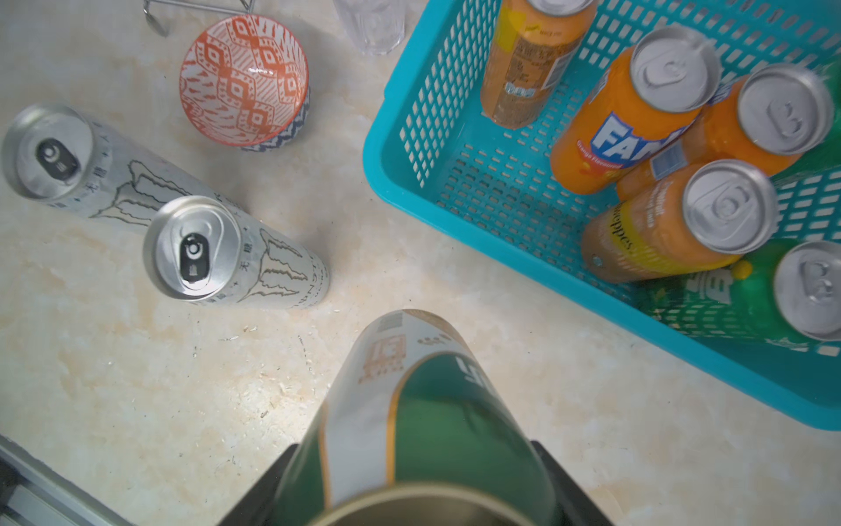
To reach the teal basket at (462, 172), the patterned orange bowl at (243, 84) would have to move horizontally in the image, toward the right.
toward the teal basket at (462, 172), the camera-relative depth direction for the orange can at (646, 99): farther
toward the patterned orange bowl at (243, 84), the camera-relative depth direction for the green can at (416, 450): farther
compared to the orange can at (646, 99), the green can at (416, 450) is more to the left in this shot.
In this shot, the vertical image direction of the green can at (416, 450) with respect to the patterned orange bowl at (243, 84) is down.
